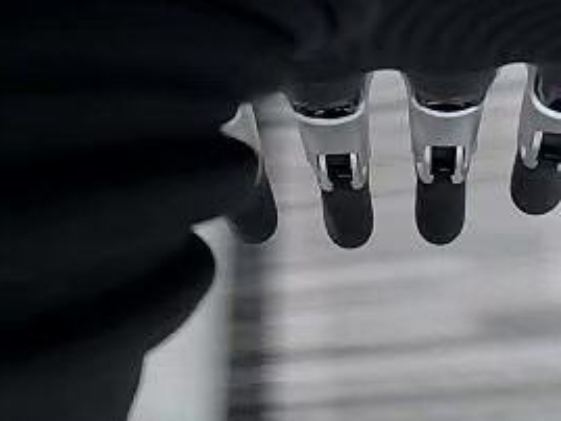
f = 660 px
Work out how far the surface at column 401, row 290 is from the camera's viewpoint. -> Roughly 597 mm
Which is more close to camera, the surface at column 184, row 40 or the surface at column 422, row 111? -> The surface at column 184, row 40
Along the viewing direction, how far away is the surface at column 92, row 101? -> Roughly 54 mm
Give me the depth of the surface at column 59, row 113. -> Roughly 52 mm
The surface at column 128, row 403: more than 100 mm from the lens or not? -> No
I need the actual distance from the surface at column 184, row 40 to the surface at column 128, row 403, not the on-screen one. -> Roughly 34 mm
